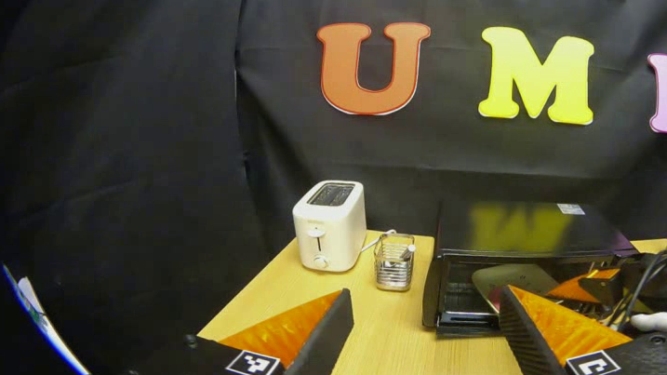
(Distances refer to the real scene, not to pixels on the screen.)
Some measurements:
Q1. What's the straight distance from the point at 249,122 over to the point at 211,87? Roughly is fine.
A1. 0.19 meters

Q2. Would you say the point at 652,177 sits under 1.3 meters away from the camera?
A2. yes

Q3. The point at 461,261 — depth? Roughly is fine.
A3. 0.38 meters

Q4. From this vantage point, how far off is the point at 216,4? Roughly is fine.
A4. 0.69 meters

Q5. From the camera, how far is the point at 211,87? Roughly is fine.
A5. 0.80 meters

Q6. Estimate the distance between the camera and the point at 258,290. Roughly is fine.
A6. 0.62 meters

Q7. I need to know: is the point at 439,233 nearer the camera than the point at 249,122 is?
A7. yes

